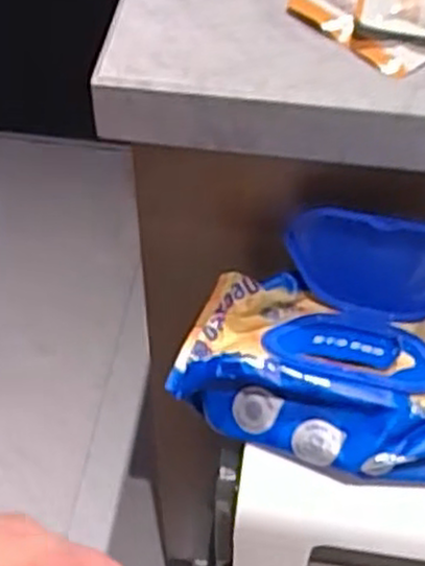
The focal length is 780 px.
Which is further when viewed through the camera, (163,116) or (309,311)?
(309,311)

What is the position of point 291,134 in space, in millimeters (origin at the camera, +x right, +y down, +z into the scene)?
(43, -78, 429)

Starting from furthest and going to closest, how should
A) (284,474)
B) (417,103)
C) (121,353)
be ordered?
(121,353) → (284,474) → (417,103)

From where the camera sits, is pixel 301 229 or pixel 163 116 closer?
pixel 163 116

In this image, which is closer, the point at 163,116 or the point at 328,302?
the point at 163,116

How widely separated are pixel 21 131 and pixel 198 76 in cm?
142.5

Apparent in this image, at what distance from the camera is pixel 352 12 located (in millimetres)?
454

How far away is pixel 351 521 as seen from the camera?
1.495ft

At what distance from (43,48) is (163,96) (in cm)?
125.0

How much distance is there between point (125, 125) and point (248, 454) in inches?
8.02

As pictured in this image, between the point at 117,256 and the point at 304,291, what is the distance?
990mm

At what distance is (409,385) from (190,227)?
19.0 cm

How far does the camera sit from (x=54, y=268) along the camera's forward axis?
4.879ft

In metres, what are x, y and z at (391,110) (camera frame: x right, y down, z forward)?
(0.092, -0.087, 0.412)

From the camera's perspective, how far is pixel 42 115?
1734mm

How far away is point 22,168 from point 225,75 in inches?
52.51

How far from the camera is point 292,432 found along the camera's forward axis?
0.446 m

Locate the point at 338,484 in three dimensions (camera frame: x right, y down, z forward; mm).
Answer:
(77, 122, 459)

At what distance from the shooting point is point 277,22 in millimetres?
460

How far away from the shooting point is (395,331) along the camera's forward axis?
48.0 centimetres

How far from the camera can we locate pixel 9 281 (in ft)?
4.899

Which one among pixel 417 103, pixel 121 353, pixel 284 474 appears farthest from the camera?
pixel 121 353

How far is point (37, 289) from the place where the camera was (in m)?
1.472
